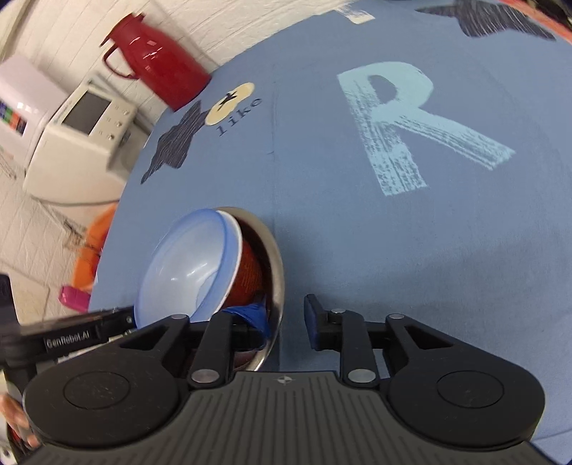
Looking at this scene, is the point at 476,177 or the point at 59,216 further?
the point at 59,216

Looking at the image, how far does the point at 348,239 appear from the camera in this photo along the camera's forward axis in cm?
18.9

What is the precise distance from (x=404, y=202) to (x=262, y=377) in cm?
16.1

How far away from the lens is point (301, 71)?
34.6 cm

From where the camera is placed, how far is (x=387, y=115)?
8.70 inches

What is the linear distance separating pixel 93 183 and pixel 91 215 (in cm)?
19.4

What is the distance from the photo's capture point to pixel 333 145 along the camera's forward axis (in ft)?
0.783

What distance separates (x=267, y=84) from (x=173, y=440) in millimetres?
441

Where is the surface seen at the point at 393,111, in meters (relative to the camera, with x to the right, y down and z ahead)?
(0.102, -0.115, 0.219)

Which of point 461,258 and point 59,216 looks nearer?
point 461,258

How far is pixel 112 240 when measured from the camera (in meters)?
0.440

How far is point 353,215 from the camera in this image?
195 mm

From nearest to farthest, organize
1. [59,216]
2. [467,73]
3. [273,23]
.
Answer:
[467,73] < [273,23] < [59,216]

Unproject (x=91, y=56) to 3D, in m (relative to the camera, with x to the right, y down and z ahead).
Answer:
(-0.567, -0.518, 0.490)

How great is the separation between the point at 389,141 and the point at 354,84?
10.9 centimetres

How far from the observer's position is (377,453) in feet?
0.108

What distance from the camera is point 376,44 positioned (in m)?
0.289

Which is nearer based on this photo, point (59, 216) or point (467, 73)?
point (467, 73)

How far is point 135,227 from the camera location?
39.5 cm

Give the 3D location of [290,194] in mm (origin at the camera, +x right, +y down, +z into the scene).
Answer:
(5, -35, 239)

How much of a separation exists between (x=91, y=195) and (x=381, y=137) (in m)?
0.836

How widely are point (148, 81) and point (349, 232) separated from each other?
62.6 centimetres

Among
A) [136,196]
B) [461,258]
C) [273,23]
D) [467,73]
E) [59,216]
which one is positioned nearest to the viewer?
[461,258]
